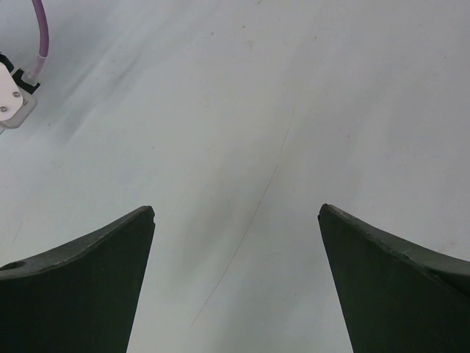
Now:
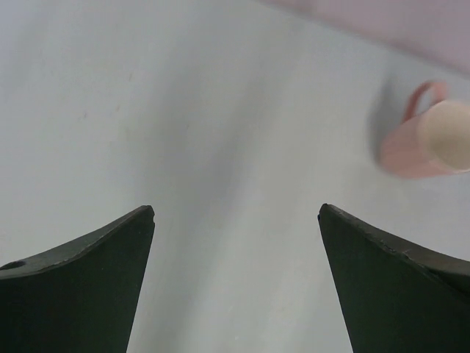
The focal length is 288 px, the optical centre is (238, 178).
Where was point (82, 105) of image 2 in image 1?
[218, 20]
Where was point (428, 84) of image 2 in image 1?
out of view
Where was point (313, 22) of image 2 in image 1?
out of view
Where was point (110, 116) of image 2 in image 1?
[242, 27]
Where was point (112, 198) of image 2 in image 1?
[233, 96]
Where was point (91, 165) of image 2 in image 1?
[217, 67]
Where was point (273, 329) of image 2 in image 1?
hidden
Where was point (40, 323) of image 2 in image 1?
on the gripper
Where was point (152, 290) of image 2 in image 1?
[263, 193]
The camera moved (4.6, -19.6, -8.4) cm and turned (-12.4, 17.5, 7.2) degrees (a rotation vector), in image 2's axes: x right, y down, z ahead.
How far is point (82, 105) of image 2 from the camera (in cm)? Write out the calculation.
In image 1: (218, 20)
Lens distortion: small
Corrected for the turn = (218, 20) rotated by (12.4, -17.5, -7.2) degrees = (82, -83)
Parallax in y = -83 - 105 = -188 px
Pixels from centre = -83 - 178 = -261 px
Depth = (focal length * move down - pixels from centre * move ahead) / parallax = (288 * (-19.6) - (-261) * (-8.4)) / (-188) = (-5644.8 - 2192.4) / (-188) = -7837.2 / (-188) = 41.7 cm
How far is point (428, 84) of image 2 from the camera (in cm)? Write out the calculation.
In image 1: out of view, so can't triangulate
Depth ~ 40.1 cm
